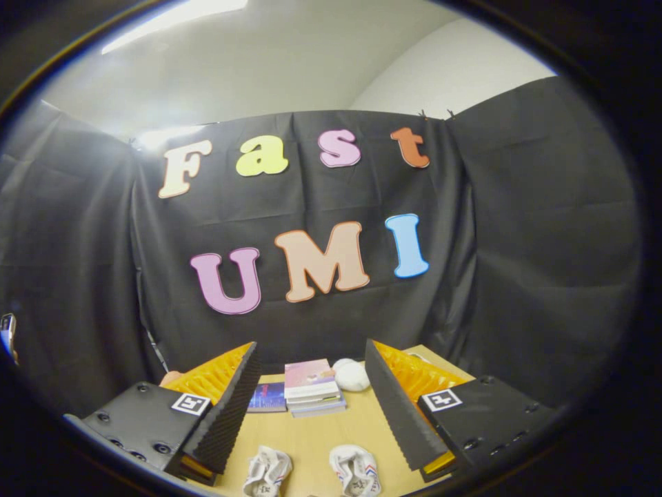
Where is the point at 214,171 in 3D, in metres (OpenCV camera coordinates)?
(-0.536, -0.419, 0.898)

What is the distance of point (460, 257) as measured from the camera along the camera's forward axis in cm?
103.8

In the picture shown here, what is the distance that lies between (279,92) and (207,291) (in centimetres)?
263.4

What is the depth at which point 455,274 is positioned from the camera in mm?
1031

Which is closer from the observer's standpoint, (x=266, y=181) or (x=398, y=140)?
(x=266, y=181)

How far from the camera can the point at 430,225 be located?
3.439 ft

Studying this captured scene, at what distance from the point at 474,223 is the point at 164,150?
5.692 ft

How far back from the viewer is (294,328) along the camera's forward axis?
899 millimetres

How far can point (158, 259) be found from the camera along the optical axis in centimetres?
81.1

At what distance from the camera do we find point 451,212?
3.425ft

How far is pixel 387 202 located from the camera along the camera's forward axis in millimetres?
1021

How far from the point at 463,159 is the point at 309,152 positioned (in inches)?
35.06

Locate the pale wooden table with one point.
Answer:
(312, 435)

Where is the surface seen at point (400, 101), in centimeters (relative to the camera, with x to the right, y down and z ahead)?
(65.6, -154.9, 157.4)

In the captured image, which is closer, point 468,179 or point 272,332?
point 272,332

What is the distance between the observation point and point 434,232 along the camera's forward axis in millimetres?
1048

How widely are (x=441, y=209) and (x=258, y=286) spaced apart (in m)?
0.983
